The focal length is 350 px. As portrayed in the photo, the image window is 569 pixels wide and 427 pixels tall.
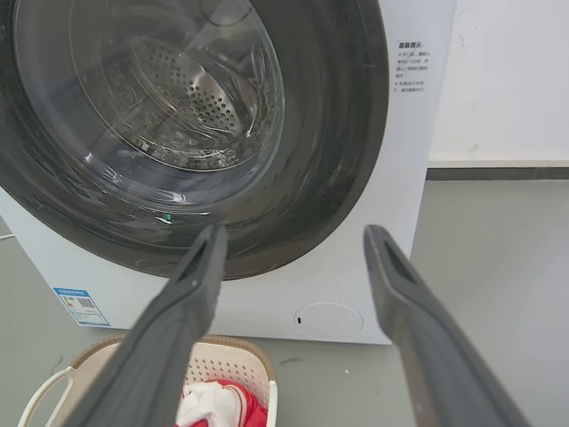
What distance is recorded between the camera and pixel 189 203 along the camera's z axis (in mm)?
467

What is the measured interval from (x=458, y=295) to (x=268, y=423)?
0.497m

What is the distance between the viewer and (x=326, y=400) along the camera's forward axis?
0.570 metres

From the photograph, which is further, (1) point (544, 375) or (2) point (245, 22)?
(1) point (544, 375)

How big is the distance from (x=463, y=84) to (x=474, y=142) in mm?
178

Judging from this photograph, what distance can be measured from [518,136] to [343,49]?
886 millimetres

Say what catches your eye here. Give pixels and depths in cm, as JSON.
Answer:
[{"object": "basket", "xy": [231, 365], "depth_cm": 53.3}]

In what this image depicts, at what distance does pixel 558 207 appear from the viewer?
0.903 m

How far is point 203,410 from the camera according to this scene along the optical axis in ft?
1.569

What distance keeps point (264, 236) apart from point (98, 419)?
38.2 centimetres

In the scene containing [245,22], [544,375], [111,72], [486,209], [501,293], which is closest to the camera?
[245,22]

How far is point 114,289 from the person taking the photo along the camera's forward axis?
0.609 meters

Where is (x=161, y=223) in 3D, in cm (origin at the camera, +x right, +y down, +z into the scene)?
(-16.6, 1.4, 47.2)

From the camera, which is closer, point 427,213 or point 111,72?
point 111,72

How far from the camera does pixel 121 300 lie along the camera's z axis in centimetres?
62.6

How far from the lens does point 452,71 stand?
868 mm

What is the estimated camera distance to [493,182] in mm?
1028

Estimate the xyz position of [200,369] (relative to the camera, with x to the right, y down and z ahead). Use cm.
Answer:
(-13.4, 24.8, 55.4)
